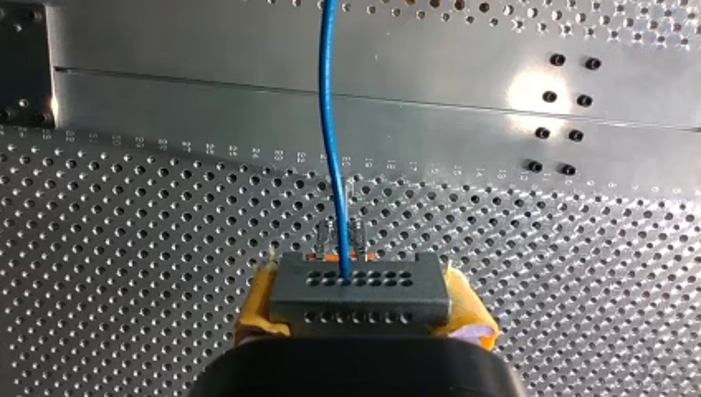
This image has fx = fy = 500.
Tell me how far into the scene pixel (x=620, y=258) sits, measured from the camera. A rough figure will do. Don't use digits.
Four hundred seventy-two millimetres
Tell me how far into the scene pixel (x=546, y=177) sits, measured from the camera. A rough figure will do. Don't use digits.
Four hundred forty-seven millimetres
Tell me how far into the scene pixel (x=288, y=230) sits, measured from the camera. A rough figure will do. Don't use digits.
Four hundred sixty millimetres
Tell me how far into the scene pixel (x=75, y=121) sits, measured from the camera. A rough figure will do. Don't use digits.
Four hundred twenty-seven millimetres
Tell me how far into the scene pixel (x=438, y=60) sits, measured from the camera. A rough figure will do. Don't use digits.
Four hundred sixteen millimetres
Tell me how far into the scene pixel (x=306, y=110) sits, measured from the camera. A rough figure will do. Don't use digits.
Four hundred twenty-seven millimetres
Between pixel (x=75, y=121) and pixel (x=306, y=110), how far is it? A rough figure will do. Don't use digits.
One hundred ninety-eight millimetres
